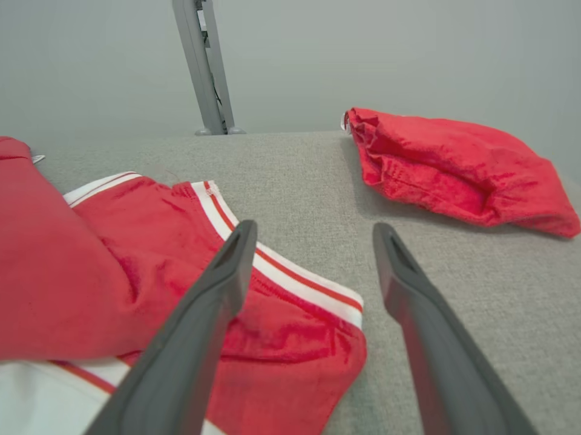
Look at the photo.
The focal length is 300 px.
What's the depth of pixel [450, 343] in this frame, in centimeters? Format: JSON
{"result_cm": 6.5}
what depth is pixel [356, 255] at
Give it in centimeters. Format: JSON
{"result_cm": 18.9}
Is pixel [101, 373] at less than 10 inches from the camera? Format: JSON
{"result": true}
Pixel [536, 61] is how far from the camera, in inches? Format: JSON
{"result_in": 20.5}
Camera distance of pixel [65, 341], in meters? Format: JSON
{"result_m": 0.132}
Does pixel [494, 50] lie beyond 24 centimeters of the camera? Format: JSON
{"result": true}
